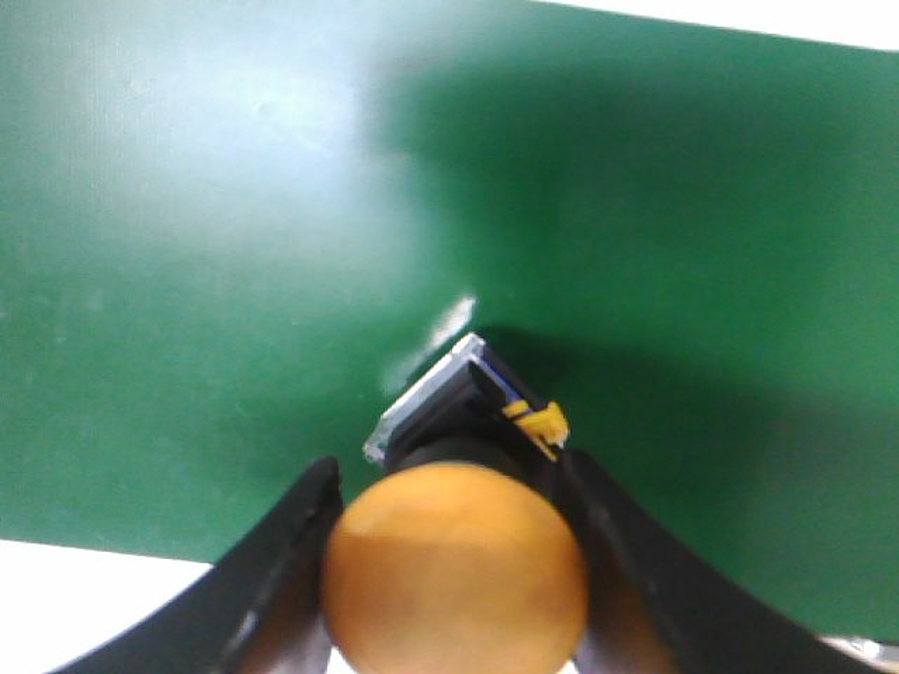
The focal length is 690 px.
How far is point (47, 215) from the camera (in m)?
0.162
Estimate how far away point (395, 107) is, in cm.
15.5
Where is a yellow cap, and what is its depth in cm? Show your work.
Location: (457, 569)
Edge pixels: (325, 567), (583, 567)
Span in the image = 583 - 325 = 258 px
Real span ≈ 3.4 cm
Depth = focal length * real span / span in the image = 690 * 3.4 / 258 = 9.1 cm
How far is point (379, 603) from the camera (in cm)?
8.5
